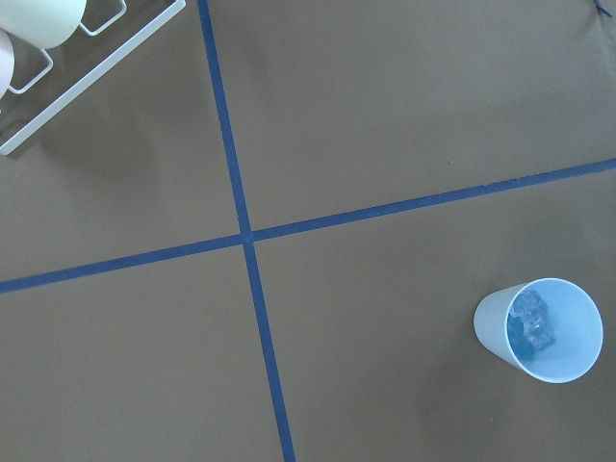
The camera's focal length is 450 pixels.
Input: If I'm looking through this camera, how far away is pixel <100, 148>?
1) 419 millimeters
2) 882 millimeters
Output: 1
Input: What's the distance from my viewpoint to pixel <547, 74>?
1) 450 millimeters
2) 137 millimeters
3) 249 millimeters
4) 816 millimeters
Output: 1
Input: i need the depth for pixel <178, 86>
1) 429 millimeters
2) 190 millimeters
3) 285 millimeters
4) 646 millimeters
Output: 1
